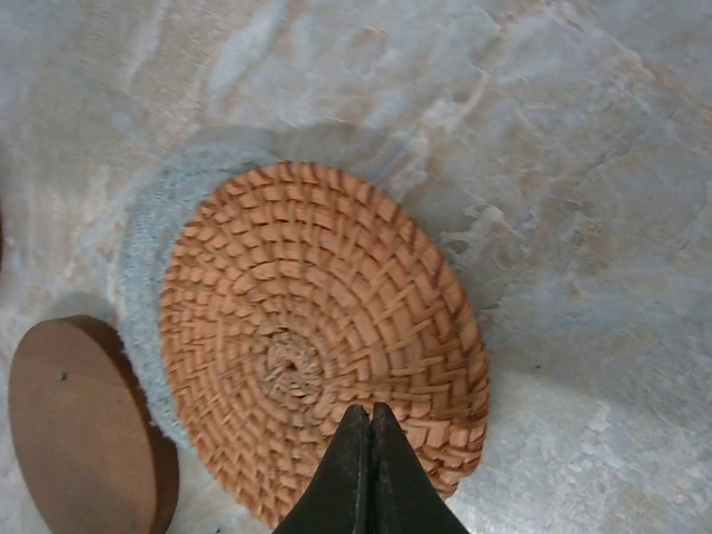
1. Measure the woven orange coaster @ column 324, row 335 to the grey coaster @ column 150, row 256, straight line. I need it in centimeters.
about 7.8cm
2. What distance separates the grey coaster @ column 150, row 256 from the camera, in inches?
about 6.0in
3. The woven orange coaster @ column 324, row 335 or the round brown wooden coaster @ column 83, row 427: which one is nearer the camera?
the woven orange coaster
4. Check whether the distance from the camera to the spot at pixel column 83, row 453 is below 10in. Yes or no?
yes
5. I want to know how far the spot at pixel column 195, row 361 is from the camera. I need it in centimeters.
about 14.0cm
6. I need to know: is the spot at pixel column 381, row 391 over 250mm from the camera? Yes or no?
no
